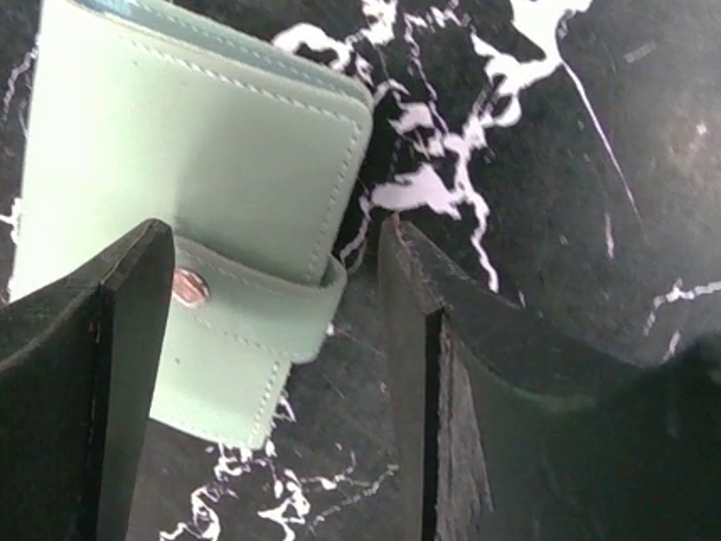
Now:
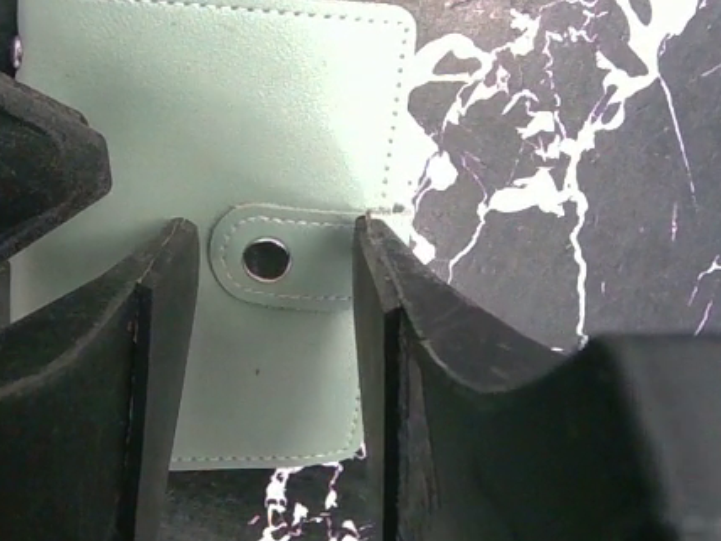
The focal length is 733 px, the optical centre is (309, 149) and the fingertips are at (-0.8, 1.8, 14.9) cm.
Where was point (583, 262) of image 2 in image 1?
[492, 270]
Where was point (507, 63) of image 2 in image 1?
[366, 52]
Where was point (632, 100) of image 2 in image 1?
[529, 91]
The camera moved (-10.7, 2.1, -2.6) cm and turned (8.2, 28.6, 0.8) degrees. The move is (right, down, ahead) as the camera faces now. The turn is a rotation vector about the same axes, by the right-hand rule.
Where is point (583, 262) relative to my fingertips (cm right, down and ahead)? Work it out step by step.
Match in image 1: (492, 270)
Lens distortion: small
With the camera's turn undone = (492, 270) rotated by (-8.2, -28.6, -0.8) degrees = (120, 384)
Disparity in x = 120 - 583 = -463 px
Pixels from centre = 120 - 309 = -189 px
Depth = (focal length · move right - pixels from centre · move ahead) / disparity = (733 · (-10.7) - (-189) · (-2.6)) / (-463) = (-7843.1 - 491.4) / (-463) = -8334.5 / (-463) = 18.0 cm
Right of the camera = (x - centre x) · depth / focal length = (583 - 309) · 18.0 / 733 = 6.7 cm
Down from the camera = (y - centre y) · depth / focal length = (262 - 149) · 18.0 / 733 = 2.8 cm
Offset = (right, down, depth) - fingertips = (6.7, 2.8, 18.0) - (-0.8, 1.8, 14.9) = (7.5, 1.0, 3.1) cm
Between the fingers? no
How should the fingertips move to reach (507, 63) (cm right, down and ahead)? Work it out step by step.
Match in image 1: (366, 52)
Lens distortion: small
With the camera's turn undone = (366, 52) rotated by (-8.2, -28.6, -0.8) degrees = (-20, 158)
Disparity in x = -20 - 507 = -527 px
Pixels from centre = -20 - 309 = -329 px
Depth = (focal length · move right - pixels from centre · move ahead) / disparity = (733 · (-10.7) - (-329) · (-2.6)) / (-527) = (-7843.1 - 855.4) / (-527) = -8698.5 / (-527) = 16.5 cm
Right of the camera = (x - centre x) · depth / focal length = (507 - 309) · 16.5 / 733 = 4.5 cm
Down from the camera = (y - centre y) · depth / focal length = (63 - 149) · 16.5 / 733 = -1.9 cm
Offset = (right, down, depth) - fingertips = (4.5, -1.9, 16.5) - (-0.8, 1.8, 14.9) = (5.3, -3.7, 1.6) cm
Between the fingers? no
